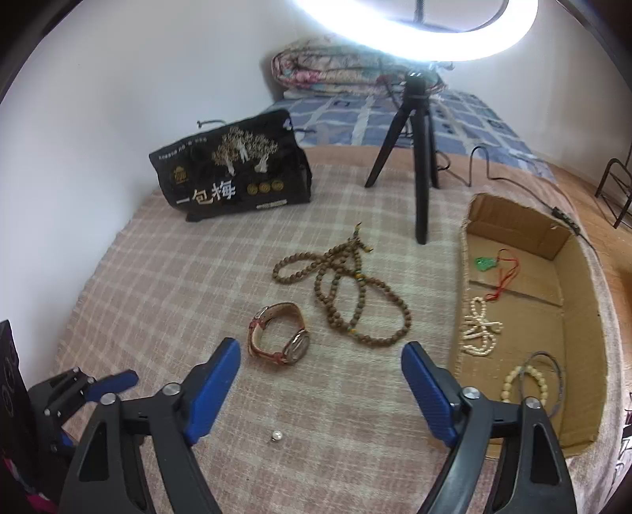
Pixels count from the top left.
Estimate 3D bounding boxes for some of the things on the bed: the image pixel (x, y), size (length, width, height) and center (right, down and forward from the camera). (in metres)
1. brown leather wristwatch: [297, 347]; [0.059, 0.055, 0.021]; [-0.034, 0.073, 0.219] m

